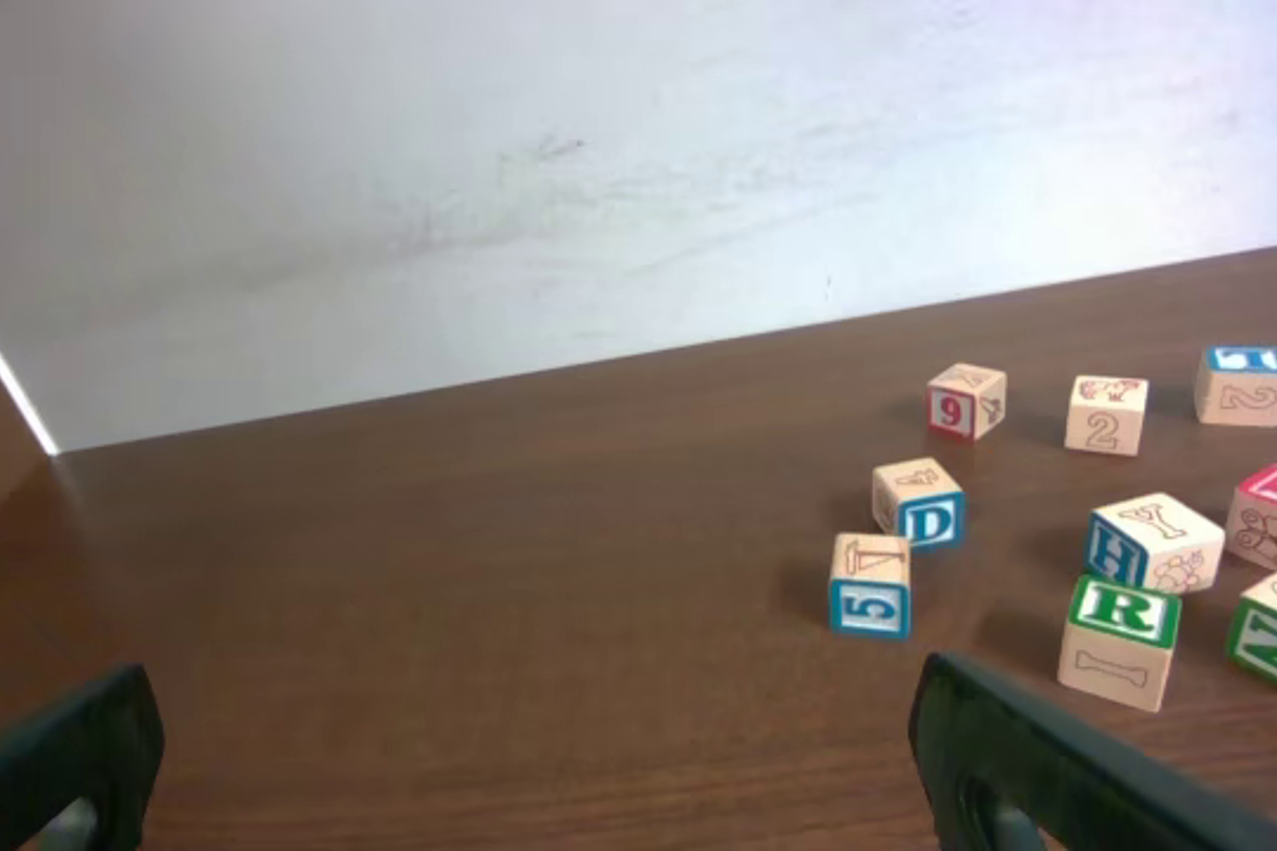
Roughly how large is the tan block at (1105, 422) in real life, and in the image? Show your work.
True span: about 3.8 cm
Edges: (1102, 452), (1110, 380)
Span in the image = sqrt((1110 - 1102)^2 + (452 - 380)^2) = 72 px
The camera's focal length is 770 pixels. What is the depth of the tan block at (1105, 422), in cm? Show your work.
Distance from the camera = focal length * true span / span in the image = 770 * 3.8 / 72 = 40.6 cm
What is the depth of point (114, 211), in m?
0.601
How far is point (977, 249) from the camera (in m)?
0.569
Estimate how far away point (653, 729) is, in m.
0.306
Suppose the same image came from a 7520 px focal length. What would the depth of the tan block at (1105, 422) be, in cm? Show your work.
Distance from the camera = focal length * true span / span in the image = 7520 * 3.8 / 72 = 396.9 cm
